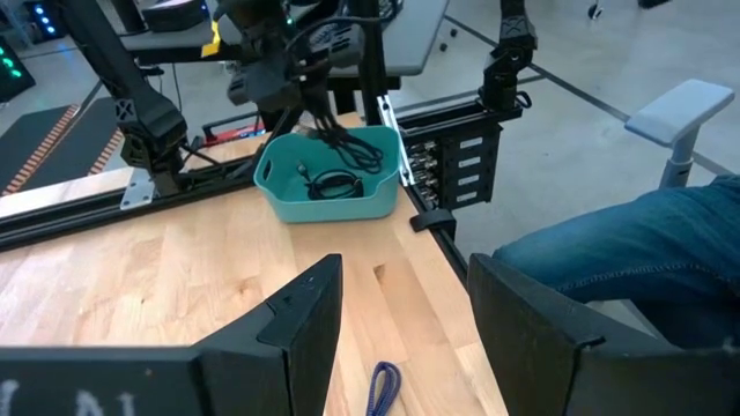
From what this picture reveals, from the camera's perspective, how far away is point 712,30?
296.1 centimetres

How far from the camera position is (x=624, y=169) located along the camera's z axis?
1.821m

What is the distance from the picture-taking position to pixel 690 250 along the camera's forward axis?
0.645m

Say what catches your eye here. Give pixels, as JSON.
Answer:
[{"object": "cable", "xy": [385, 387]}]

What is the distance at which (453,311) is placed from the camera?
0.417 m

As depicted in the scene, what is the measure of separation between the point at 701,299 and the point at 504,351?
83.4 cm

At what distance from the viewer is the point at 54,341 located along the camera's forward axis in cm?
44.4

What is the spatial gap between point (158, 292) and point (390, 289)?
301mm

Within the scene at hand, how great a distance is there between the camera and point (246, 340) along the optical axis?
60 mm

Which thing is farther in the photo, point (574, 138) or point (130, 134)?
point (574, 138)

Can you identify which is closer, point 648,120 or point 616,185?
point 648,120

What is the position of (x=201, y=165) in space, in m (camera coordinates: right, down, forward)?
(-0.308, -0.083, 0.672)

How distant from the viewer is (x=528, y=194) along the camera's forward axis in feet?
5.782

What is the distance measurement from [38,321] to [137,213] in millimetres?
197

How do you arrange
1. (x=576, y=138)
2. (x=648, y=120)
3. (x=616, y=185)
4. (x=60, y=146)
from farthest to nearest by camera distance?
1. (x=60, y=146)
2. (x=576, y=138)
3. (x=616, y=185)
4. (x=648, y=120)

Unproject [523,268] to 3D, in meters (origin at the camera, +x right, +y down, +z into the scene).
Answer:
(0.285, 0.108, 0.709)

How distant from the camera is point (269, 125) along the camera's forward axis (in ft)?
3.067

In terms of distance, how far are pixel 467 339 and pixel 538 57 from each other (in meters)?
3.154
